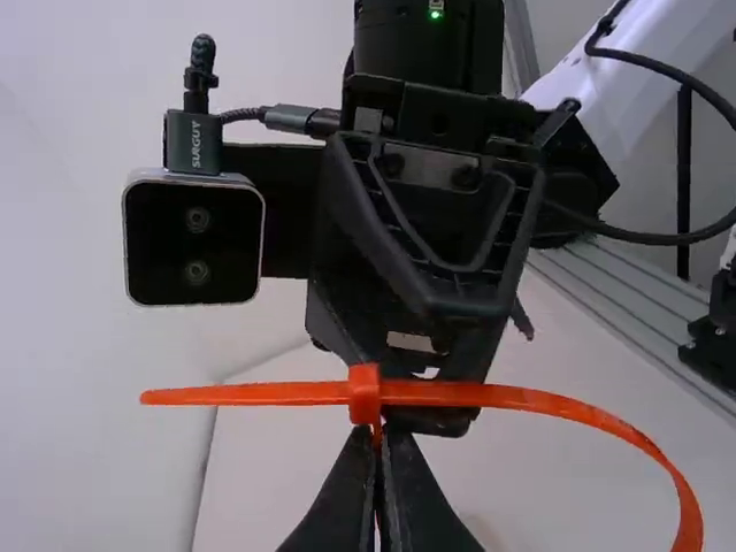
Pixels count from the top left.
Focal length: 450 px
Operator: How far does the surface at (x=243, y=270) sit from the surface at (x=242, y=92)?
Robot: 70.8 cm.
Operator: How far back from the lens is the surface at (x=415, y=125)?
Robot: 15.3 cm.
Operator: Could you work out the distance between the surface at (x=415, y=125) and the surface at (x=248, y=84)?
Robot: 70.2 cm.
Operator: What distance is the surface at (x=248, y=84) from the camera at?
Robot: 75.5 cm.
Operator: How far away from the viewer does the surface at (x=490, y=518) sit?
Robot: 49.7 cm.
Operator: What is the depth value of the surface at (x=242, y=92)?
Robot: 75.8 cm.
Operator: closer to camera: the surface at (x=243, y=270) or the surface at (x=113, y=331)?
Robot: The surface at (x=243, y=270).
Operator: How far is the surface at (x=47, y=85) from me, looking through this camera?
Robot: 69.8 cm.
